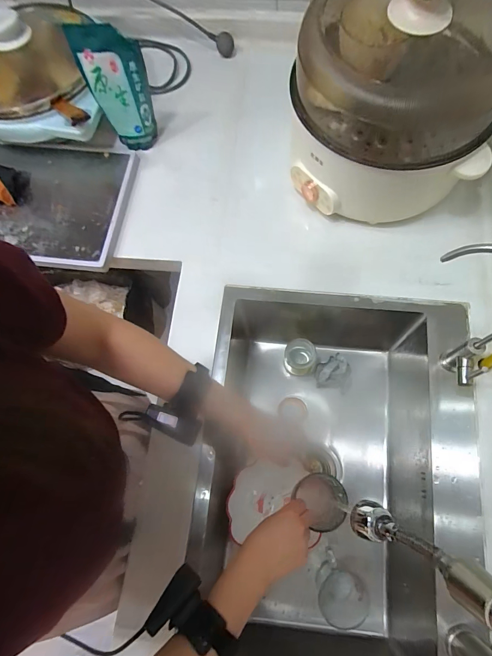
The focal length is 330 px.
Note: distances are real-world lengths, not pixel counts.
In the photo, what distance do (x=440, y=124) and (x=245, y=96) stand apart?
1.477 feet

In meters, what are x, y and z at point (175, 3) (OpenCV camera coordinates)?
(-0.145, -0.707, 0.860)

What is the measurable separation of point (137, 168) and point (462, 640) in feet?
3.287

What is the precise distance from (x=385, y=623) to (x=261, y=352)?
59.9 cm

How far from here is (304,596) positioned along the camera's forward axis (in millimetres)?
574

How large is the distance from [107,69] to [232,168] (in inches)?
10.50

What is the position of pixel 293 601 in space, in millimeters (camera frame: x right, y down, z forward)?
(95, 534, 576)

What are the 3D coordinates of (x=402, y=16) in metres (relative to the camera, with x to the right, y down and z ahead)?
(0.223, -0.424, 0.507)

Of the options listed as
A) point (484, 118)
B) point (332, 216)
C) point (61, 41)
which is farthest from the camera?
point (61, 41)

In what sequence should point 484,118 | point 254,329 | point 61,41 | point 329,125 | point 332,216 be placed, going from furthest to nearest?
point 61,41, point 254,329, point 332,216, point 329,125, point 484,118

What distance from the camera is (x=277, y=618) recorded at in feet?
1.880

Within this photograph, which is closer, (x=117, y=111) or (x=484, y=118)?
(x=484, y=118)

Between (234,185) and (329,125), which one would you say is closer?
(329,125)

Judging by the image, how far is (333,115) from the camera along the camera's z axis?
0.577 meters

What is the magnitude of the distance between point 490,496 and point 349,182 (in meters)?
0.566

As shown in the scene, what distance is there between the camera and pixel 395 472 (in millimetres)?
681

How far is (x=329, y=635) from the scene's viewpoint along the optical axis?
1.788ft

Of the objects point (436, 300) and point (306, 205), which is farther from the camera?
point (306, 205)

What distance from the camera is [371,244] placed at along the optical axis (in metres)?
0.667

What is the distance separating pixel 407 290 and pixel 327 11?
1.540ft

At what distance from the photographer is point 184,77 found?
0.870 meters

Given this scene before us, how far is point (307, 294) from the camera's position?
25.11 inches

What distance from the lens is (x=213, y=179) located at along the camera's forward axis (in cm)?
73.2
